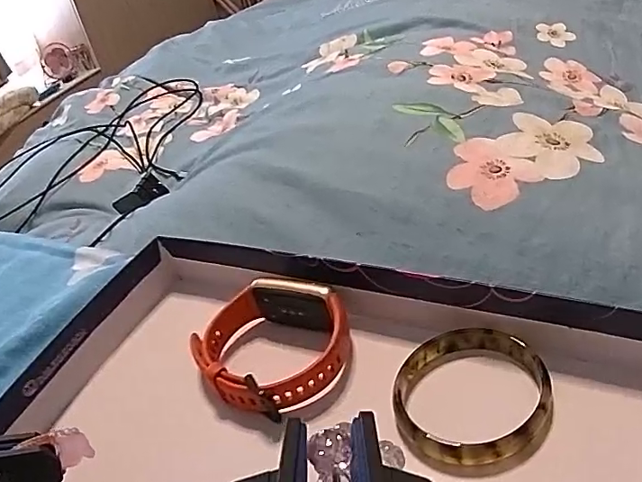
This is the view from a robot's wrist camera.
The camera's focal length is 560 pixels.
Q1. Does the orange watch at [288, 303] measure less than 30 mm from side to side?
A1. no

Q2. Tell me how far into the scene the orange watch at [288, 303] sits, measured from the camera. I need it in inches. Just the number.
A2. 9.8

